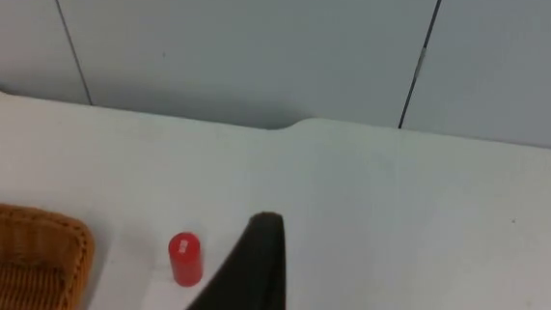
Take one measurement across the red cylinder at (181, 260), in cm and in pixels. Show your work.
Real size ~ 2.9 cm
Edges: (170, 262), (201, 257)
Size in the image = sqrt((201 - 170)**2 + (262 - 257)**2) = 31 px
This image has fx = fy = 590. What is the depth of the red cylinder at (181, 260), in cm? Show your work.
Depth = focal length * real size / size in the image = 590 * 2.9 / 31 = 55.2 cm
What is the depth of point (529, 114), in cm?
69.6
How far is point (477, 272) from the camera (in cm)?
62.3
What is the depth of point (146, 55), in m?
0.696
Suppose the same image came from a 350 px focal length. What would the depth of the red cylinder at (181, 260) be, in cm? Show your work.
Depth = focal length * real size / size in the image = 350 * 2.9 / 31 = 32.7 cm
